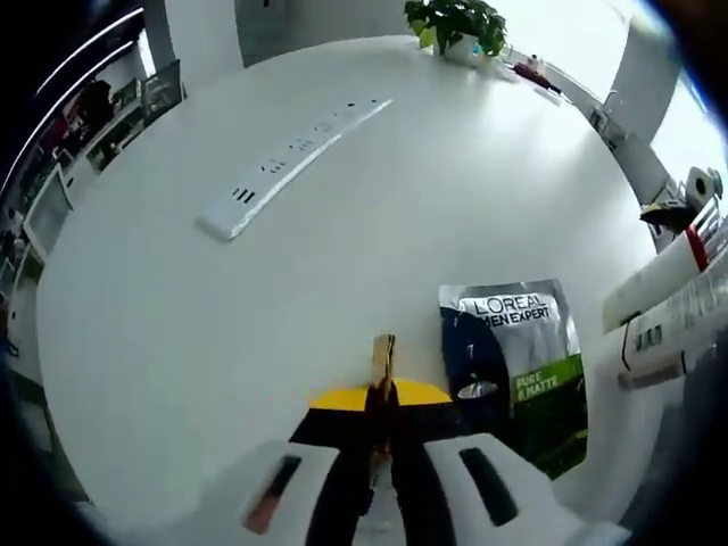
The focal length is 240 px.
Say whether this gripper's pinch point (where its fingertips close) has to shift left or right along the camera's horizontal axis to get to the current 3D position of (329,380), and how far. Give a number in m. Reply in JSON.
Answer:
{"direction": "left", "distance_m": 0.019}

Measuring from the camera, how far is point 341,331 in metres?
0.135

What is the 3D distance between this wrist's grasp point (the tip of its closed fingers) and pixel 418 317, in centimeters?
4.3

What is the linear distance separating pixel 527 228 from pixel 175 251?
30.9 centimetres

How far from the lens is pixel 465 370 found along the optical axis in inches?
4.83

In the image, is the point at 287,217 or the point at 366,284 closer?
the point at 366,284

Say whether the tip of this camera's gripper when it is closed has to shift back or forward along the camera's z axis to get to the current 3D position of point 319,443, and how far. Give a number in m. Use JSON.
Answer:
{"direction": "back", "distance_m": 0.060}

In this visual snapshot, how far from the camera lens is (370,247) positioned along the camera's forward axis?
16.2 centimetres

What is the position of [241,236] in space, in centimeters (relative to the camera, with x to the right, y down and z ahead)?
(-9.7, -2.8, 16.4)

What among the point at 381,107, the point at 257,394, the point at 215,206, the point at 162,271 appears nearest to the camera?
the point at 257,394

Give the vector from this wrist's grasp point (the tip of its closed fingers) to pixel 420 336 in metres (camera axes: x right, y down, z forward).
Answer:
(0.033, -0.014, 0.010)

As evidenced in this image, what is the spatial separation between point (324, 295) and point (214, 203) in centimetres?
14.3

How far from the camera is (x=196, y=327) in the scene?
0.130 m

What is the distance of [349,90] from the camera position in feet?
0.996

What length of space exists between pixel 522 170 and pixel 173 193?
402 millimetres

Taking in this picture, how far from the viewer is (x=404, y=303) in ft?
0.472

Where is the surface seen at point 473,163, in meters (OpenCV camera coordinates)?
(0.111, -0.116, 0.217)

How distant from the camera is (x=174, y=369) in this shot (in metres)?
0.114

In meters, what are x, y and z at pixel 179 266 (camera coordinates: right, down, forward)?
(-0.153, -0.005, 0.150)

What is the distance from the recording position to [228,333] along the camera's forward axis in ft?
0.426

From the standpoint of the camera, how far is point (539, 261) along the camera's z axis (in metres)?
0.163

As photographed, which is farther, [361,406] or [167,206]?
[167,206]

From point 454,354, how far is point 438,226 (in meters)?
0.093

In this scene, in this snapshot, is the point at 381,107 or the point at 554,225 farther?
the point at 381,107

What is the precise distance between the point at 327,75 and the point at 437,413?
53.5cm

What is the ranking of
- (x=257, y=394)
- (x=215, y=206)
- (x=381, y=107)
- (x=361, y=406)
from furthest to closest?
1. (x=381, y=107)
2. (x=215, y=206)
3. (x=257, y=394)
4. (x=361, y=406)

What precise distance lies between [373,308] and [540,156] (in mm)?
328
